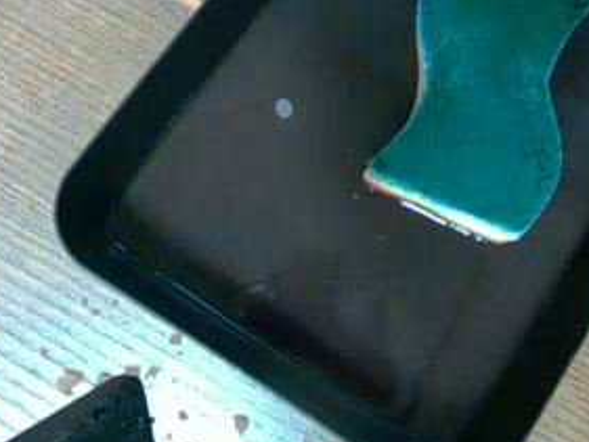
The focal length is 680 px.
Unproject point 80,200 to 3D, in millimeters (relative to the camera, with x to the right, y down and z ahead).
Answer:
(-75, -8, 263)

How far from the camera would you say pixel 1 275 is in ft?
0.95

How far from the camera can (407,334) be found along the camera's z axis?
281mm

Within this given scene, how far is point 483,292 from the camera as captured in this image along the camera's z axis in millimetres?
282

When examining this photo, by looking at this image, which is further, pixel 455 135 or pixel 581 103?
pixel 581 103

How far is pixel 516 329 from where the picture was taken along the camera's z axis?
0.28m

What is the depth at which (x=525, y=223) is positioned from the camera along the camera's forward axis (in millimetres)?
255

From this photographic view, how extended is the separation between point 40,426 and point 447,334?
0.22 meters

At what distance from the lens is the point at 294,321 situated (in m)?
0.28

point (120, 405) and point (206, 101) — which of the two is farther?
point (206, 101)

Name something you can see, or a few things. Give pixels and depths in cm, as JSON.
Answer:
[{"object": "sponge", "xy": [485, 80], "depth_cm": 25.9}]

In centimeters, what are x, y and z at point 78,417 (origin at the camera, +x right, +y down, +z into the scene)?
(-2.4, 2.3, 8.6)

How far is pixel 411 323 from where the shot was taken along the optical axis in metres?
0.28

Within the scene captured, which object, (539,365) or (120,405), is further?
(539,365)

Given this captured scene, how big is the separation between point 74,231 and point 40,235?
0.04 meters

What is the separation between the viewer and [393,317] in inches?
11.10

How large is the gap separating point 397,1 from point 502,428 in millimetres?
184

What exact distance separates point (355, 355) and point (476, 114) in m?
0.11
